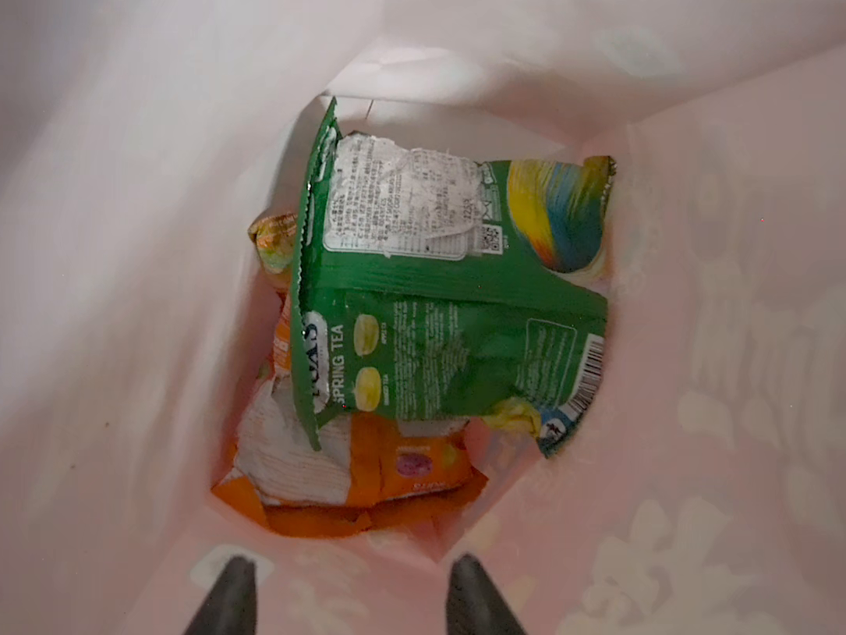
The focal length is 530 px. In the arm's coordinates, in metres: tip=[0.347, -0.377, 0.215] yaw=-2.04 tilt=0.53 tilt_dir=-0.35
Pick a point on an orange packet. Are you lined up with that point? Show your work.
Orange packet: at (374, 481)
Going straight down, the gripper lands at: (365, 424)
Offset right in the image ~ 0.004 m
Offset up in the image ~ -0.024 m
Image right, in the arm's axes = (cos(yaw), sin(yaw)) = (cos(-2.04), sin(-2.04)) = (-0.452, -0.892)
Image up, in the arm's axes = (-sin(yaw), cos(yaw)) = (0.892, -0.452)
Move = offset right * image right + offset up * image up = 0.004 * (-0.452, -0.892) + (-0.024) * (0.892, -0.452) = (-0.023, 0.007) m
Goal = tip + move = (0.347, -0.377) + (-0.023, 0.007) = (0.324, -0.370) m
Distance to move = sqrt((-0.023)**2 + 0.007**2) = 0.024 m
Lined up (within 0.02 m)? 0.024 >= 0.02, so no
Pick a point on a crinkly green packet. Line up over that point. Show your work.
Crinkly green packet: at (454, 327)
Going straight down, the gripper lands at: (365, 424)
Offset right in the image ~ 0.038 m
Offset up in the image ~ 0.040 m
Image right, in the arm's axes = (cos(yaw), sin(yaw)) = (cos(-2.04), sin(-2.04)) = (-0.452, -0.892)
Image up, in the arm's axes = (-sin(yaw), cos(yaw)) = (0.892, -0.452)
Move = offset right * image right + offset up * image up = 0.038 * (-0.452, -0.892) + 0.040 * (0.892, -0.452) = (0.019, -0.052) m
Goal = tip + move = (0.347, -0.377) + (0.019, -0.052) = (0.366, -0.429) m
Distance to move = sqrt(0.019**2 + (-0.052)**2) = 0.055 m
Already lined up (within 0.02 m)? 0.055 >= 0.02, so no
